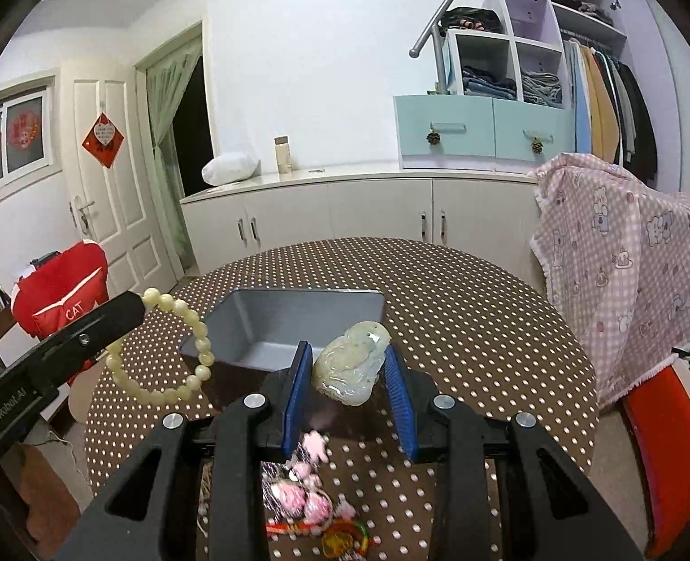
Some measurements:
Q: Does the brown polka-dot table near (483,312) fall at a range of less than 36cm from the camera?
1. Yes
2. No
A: 1
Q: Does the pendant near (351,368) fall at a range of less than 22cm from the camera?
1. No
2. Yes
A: 2
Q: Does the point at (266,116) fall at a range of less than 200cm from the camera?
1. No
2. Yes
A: 2
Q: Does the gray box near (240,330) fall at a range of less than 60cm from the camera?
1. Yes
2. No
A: 1
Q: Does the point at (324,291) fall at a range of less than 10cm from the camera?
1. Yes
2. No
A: 2
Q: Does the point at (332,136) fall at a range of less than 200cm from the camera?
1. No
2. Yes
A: 2
